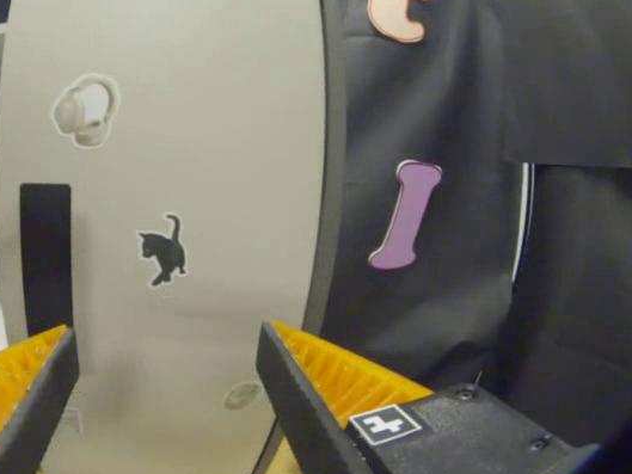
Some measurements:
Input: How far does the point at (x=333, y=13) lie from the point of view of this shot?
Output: Approximately 0.297m.
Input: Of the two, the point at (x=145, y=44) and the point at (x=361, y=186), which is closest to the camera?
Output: The point at (x=145, y=44).
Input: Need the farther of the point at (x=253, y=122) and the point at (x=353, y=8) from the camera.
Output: The point at (x=353, y=8).
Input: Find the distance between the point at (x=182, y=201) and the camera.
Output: Approximately 0.303m.
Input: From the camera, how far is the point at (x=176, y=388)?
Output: Approximately 0.351m.
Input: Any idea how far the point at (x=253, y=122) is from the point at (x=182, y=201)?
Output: Approximately 0.097m.
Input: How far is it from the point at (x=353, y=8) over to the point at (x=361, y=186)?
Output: Approximately 0.505m.
